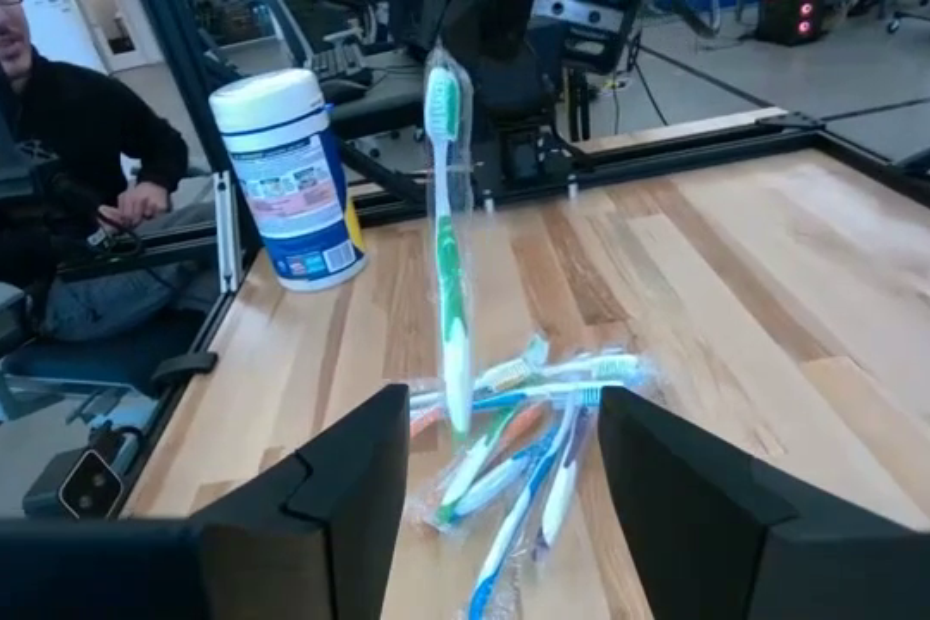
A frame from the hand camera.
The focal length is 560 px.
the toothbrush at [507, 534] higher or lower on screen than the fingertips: Lower
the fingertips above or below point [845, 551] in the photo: Above
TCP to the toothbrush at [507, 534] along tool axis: 158 mm
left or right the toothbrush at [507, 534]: Right
